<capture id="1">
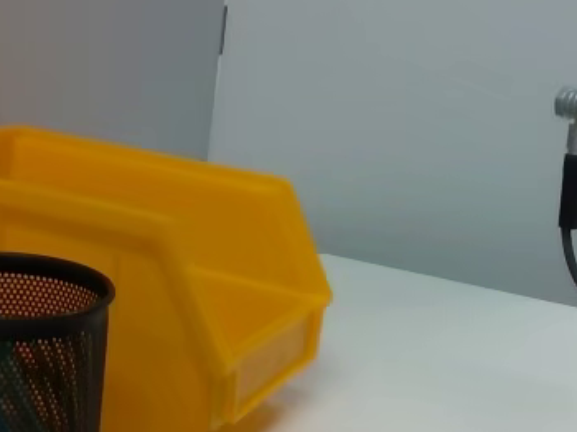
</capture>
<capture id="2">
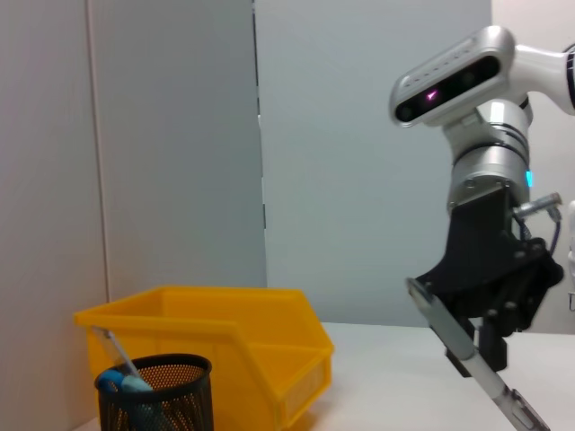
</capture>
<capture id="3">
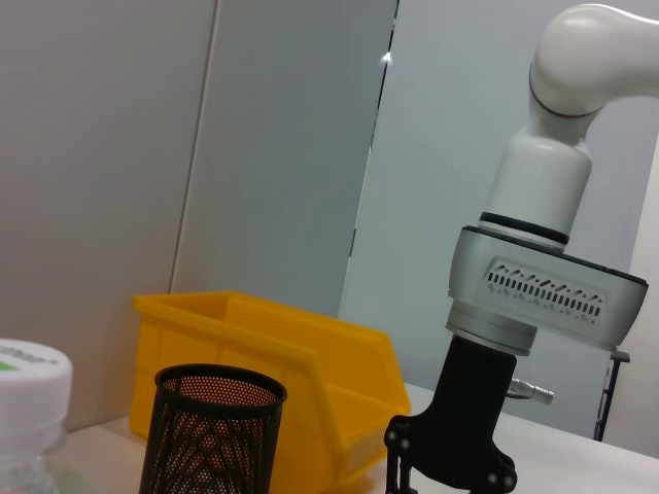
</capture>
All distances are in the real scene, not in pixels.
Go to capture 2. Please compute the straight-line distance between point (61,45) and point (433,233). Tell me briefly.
Roughly 63.9 cm.
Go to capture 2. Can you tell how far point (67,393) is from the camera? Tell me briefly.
Estimated at 56.1 cm.
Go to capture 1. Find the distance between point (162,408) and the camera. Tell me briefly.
45.7 cm, roughly.
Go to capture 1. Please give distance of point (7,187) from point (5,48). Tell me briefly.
Just about 20.8 cm.
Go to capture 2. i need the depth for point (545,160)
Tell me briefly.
Maybe 246.6 cm.
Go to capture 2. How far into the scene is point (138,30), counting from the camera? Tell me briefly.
Estimated at 67.4 cm.
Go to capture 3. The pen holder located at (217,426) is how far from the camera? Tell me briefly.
Around 35.9 cm.
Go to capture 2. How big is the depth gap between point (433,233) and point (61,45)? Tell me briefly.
About 36.7 cm further away.
